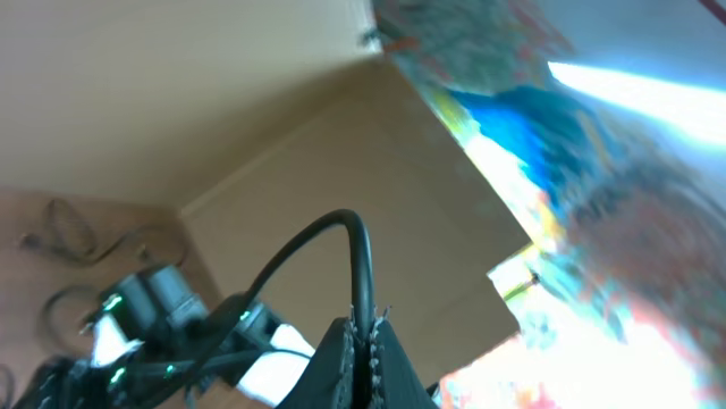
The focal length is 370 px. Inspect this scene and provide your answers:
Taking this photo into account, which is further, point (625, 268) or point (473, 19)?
point (473, 19)

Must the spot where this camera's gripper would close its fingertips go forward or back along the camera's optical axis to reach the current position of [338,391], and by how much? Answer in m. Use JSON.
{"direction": "back", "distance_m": 0.036}

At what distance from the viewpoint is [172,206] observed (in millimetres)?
1062

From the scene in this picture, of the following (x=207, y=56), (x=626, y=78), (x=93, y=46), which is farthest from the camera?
(x=626, y=78)

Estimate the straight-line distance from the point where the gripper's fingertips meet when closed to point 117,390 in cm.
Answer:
39.5

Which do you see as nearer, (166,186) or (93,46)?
(93,46)

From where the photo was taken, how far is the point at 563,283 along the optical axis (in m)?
2.08

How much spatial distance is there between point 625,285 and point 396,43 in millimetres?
1954

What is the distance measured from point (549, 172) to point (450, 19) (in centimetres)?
110.9

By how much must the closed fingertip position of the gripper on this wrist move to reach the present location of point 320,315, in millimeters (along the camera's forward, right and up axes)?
(877, -113, -255)

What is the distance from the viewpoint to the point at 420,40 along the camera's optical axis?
2.31 m

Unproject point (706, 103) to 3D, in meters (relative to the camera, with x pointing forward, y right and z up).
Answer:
(1.514, 1.423, 0.422)

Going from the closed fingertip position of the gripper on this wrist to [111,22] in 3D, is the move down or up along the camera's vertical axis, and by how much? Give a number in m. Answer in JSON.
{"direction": "up", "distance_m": 0.292}

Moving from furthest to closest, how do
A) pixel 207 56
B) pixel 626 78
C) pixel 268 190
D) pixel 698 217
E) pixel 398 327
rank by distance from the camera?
pixel 698 217 > pixel 626 78 > pixel 268 190 > pixel 398 327 > pixel 207 56

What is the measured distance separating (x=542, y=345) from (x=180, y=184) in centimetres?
204.5

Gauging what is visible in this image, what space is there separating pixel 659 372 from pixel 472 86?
6.161 feet

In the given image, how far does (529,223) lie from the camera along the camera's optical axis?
2129 mm

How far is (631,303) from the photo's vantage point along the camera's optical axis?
6.556 feet

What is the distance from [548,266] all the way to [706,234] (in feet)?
2.65

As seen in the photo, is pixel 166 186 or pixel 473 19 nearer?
pixel 166 186

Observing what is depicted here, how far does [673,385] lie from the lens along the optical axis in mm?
1934

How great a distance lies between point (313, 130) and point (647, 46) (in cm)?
210.2

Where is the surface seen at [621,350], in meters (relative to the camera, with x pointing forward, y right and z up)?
(1.993, 1.409, -0.792)

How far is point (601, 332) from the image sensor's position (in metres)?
2.02

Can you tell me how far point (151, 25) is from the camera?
548 millimetres

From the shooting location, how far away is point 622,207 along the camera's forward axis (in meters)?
2.04

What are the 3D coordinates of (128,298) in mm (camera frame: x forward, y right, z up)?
(348, -224, -88)
